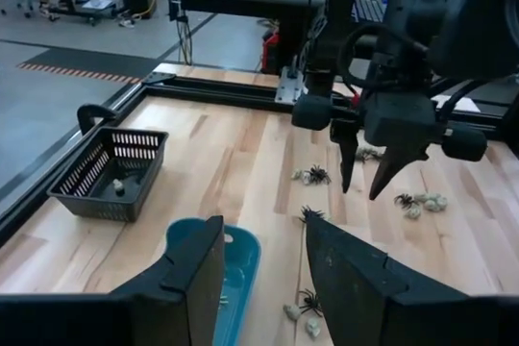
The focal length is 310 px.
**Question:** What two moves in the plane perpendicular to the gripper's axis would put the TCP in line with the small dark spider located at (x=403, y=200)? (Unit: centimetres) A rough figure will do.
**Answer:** right: 23, down: 13

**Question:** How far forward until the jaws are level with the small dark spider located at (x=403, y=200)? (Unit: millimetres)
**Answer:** 317

